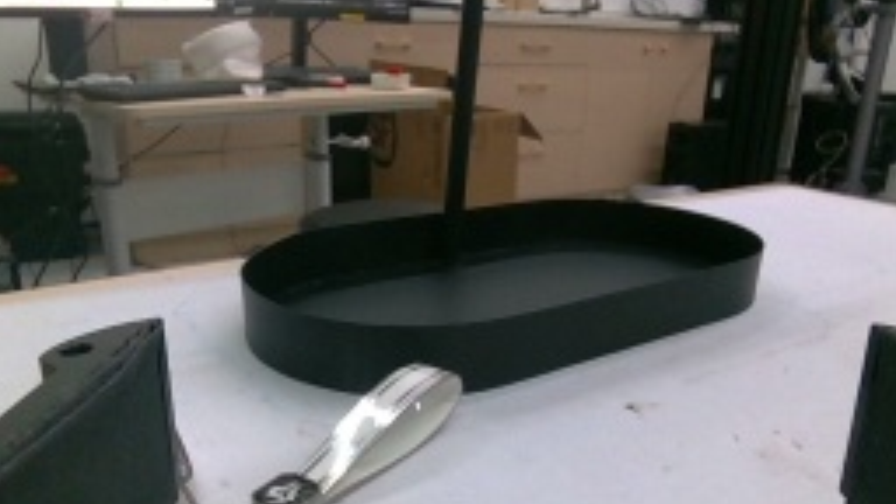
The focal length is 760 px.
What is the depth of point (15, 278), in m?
1.530
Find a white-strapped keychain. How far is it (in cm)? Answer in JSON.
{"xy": [400, 414], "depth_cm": 25.1}
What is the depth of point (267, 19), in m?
2.032
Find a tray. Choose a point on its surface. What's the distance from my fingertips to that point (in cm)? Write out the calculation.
Where the fingertips would meet: at (499, 369), depth ~ 11.4 cm
Tray: at (498, 292), depth ~ 41.5 cm
Ahead = object depth - fingertip depth = 41.5 - 11.4 = 30.1 cm
Right of the fingertips ~ 2.5 cm
Down from the fingertips ~ -2.2 cm
Distance = sqrt(ahead**2 + right**2 + down**2) = sqrt(30.1**2 + 2.5**2 + (-2.2)**2) = 30.3 cm
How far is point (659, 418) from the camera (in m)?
0.286
